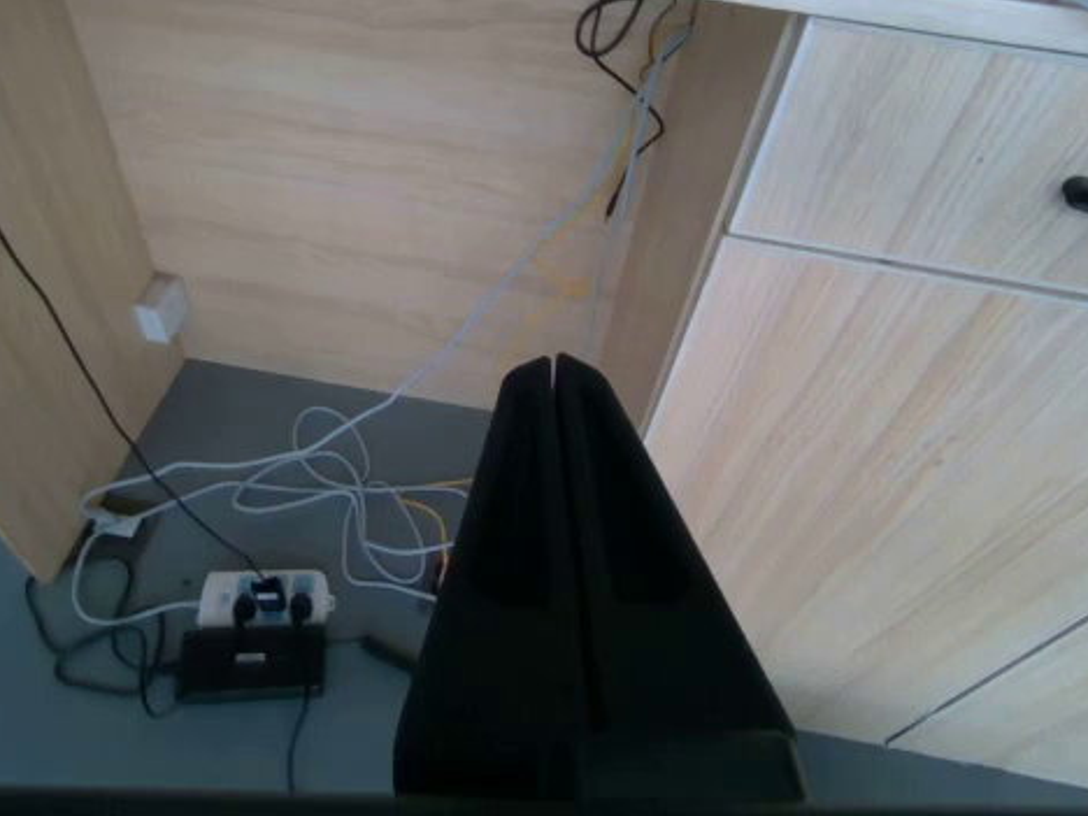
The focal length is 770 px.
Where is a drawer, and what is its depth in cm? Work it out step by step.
Position in the image: (935, 131)
Edge pixels: (986, 276), (1020, 50)
Apparent span = sqrt((1020 - 986)^2 + (276 - 50)^2) = 229 px
Real span ≈ 12.7 cm
Depth = focal length * real span / apparent span = 770 * 12.7 / 229 = 42.7 cm
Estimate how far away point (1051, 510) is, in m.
0.607
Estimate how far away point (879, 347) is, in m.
0.502
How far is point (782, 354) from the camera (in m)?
0.519
